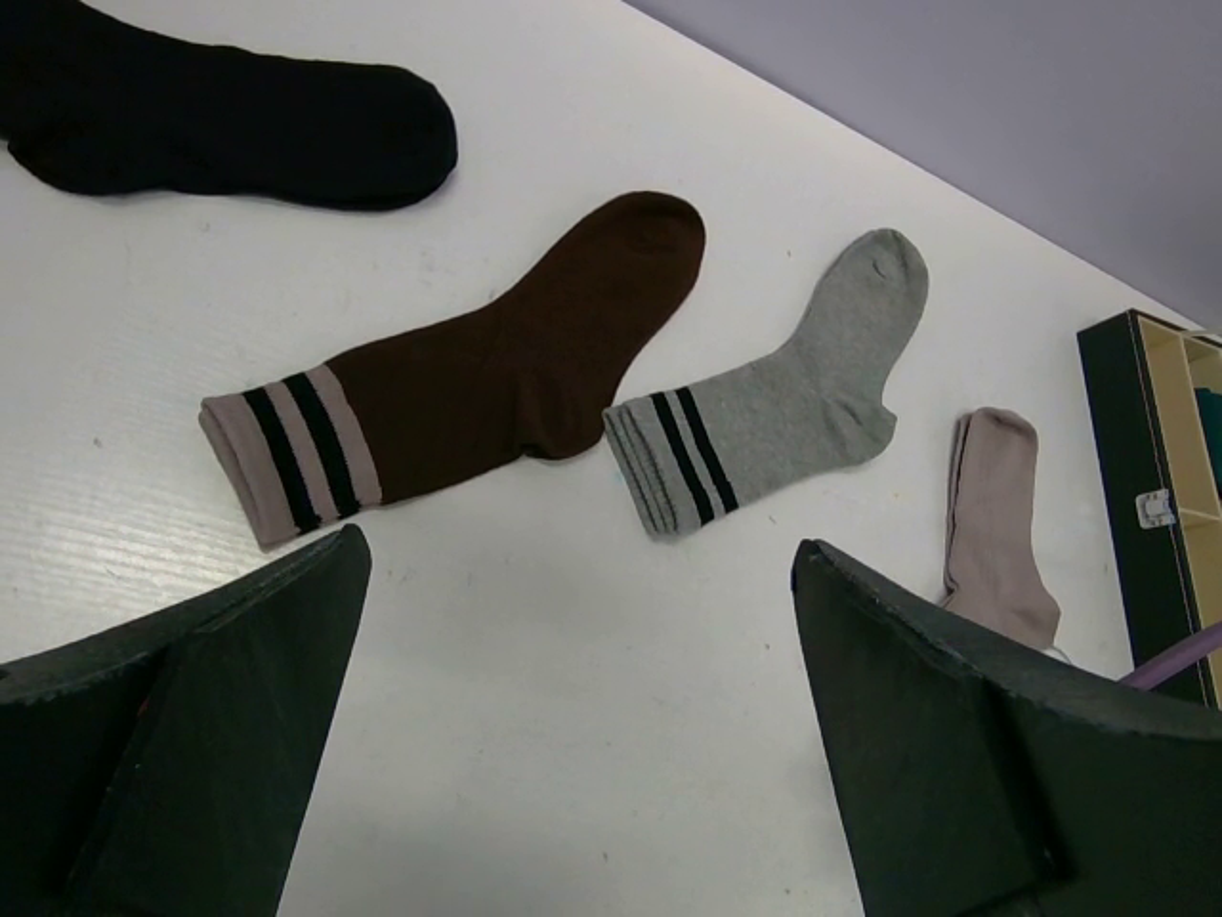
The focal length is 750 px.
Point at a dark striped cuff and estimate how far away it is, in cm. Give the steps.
Position in the image: (291, 447)
Edge pixels: (264, 386), (320, 524)
Size in pixels = √((320 - 264)² + (524 - 386)²) = 149 px
Actual size ≈ 6.8 cm
Distance from the camera = focal length · actual size / size in pixels = 750 · 6.8 / 149 = 34.2 cm
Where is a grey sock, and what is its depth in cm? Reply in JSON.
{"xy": [707, 447], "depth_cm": 43.8}
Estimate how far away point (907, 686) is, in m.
0.093
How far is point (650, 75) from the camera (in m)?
0.509
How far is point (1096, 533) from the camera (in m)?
0.581
